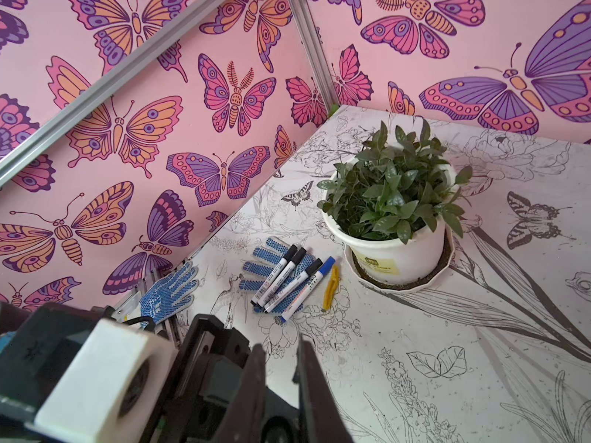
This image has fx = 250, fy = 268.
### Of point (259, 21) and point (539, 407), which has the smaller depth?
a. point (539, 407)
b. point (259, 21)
a

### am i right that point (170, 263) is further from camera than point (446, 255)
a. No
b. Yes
b

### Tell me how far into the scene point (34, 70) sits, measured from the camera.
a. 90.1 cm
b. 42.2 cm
b

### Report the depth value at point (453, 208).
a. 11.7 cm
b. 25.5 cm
b

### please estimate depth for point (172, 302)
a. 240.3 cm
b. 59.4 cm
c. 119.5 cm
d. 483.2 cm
b

